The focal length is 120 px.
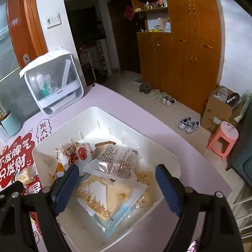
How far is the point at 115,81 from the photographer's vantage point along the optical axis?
2.582m

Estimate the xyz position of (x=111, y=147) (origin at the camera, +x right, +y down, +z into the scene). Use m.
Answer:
(-0.034, 0.052, 0.277)

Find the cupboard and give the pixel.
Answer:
(181,64)

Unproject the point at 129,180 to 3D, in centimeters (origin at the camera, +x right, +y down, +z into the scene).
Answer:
(0.8, 10.2, 20.6)

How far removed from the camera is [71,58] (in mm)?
460

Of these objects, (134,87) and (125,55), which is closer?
(134,87)

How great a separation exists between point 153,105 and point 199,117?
2.369 feet

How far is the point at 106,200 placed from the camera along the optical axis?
19.2 centimetres

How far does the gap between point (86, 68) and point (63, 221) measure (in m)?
2.644

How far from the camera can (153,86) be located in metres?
2.007

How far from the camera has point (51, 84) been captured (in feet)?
1.509

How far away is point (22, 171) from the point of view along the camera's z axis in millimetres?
266

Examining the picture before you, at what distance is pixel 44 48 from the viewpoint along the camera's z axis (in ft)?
1.432

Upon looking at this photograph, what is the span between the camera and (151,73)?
6.169 ft

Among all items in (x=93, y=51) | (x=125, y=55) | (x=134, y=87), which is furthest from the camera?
(x=125, y=55)

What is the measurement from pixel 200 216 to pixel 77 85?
69.6 centimetres

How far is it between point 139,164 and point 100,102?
36.6 centimetres

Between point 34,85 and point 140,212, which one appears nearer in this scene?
point 140,212
